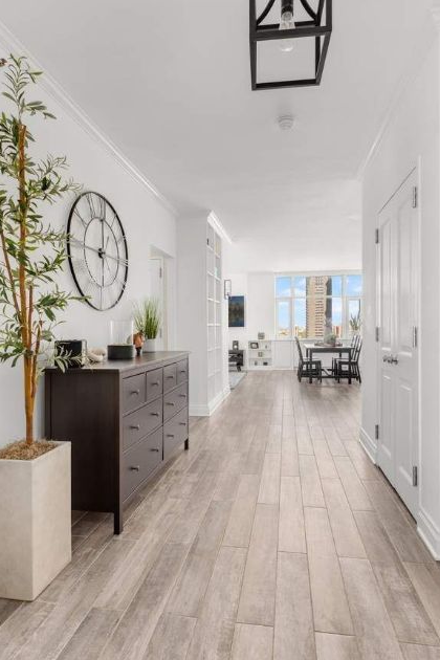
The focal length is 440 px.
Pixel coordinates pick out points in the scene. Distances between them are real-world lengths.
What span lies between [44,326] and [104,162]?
1518 mm

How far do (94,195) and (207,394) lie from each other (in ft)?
10.2

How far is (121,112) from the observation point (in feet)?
9.70

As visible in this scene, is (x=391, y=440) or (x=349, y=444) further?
(x=349, y=444)

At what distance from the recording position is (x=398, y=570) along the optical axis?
6.62 feet

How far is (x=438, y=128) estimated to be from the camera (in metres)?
2.08

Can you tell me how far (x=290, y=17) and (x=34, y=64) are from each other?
5.83 ft

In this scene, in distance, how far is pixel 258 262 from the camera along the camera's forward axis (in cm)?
986

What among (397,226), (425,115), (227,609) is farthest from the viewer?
(397,226)

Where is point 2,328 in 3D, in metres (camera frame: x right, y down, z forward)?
(-1.06, -0.01, 2.19)

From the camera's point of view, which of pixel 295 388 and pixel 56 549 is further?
pixel 295 388

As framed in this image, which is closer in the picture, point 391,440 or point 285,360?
point 391,440

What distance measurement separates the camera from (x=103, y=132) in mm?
3238

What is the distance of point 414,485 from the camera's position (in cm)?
251

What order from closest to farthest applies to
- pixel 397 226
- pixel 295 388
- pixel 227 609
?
pixel 227 609, pixel 397 226, pixel 295 388

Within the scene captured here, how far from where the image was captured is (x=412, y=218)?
8.28 feet

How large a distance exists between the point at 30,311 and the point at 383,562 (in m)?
1.99

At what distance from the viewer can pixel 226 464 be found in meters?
3.62

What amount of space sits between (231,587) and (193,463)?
178 centimetres

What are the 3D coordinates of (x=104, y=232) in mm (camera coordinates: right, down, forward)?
(-889, -754, 3416)

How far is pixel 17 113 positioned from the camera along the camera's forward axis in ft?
7.71

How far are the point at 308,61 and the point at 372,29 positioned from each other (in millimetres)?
365

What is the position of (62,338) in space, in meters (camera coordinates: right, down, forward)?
(-0.99, 0.06, 2.82)
